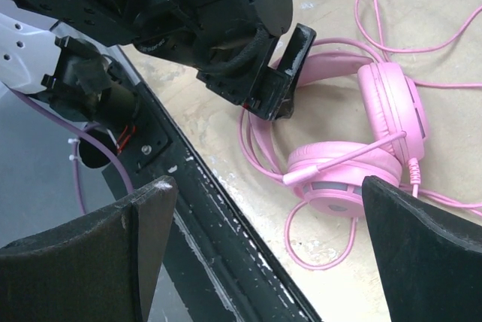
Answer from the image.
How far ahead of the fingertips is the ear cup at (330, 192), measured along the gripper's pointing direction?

6.7 centimeters

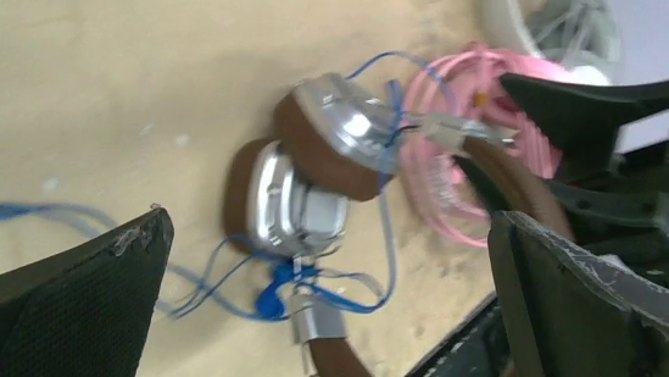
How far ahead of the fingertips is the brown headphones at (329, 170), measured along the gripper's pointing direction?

10.4 centimeters

